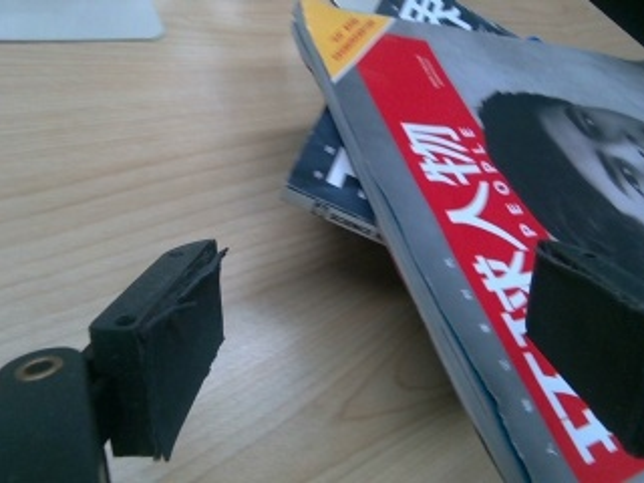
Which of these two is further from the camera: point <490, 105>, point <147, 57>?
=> point <147, 57>
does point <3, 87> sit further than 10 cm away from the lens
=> yes
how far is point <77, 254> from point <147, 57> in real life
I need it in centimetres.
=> 12.2 cm
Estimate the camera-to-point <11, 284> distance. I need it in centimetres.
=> 15.3 cm
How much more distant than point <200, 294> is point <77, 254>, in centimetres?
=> 8.4 cm
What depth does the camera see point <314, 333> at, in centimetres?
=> 17.7 cm
